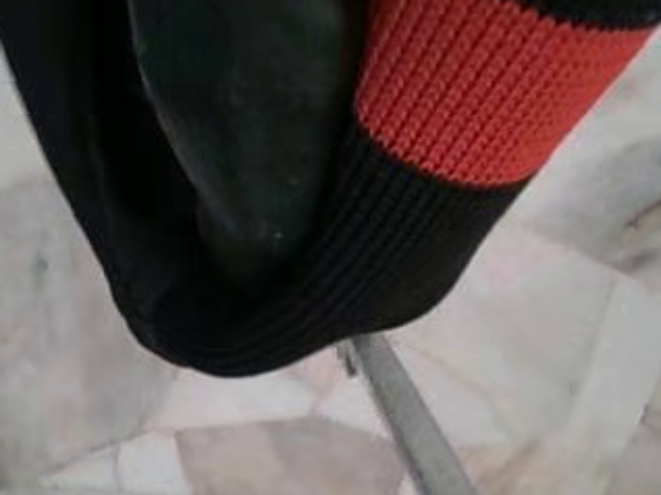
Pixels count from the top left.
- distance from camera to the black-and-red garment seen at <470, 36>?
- Approximately 2.5 inches
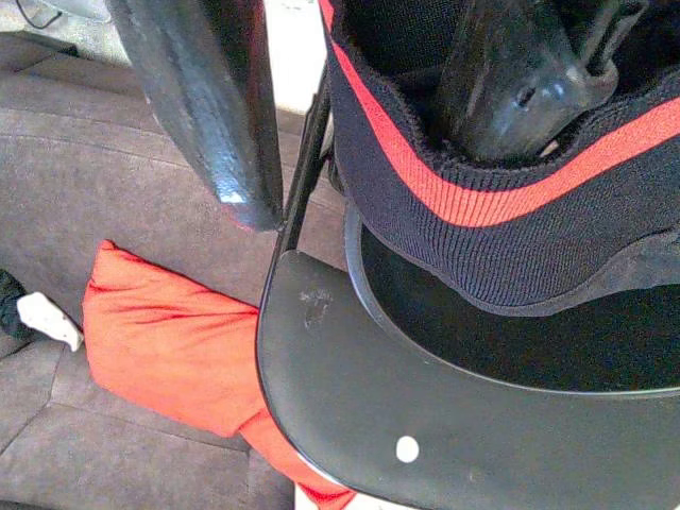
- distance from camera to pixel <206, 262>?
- Approximately 24.9 inches
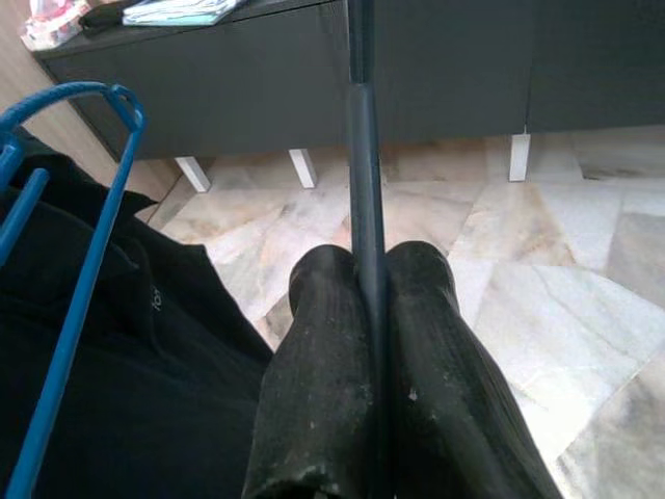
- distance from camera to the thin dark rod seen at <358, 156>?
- Approximately 3.6 inches
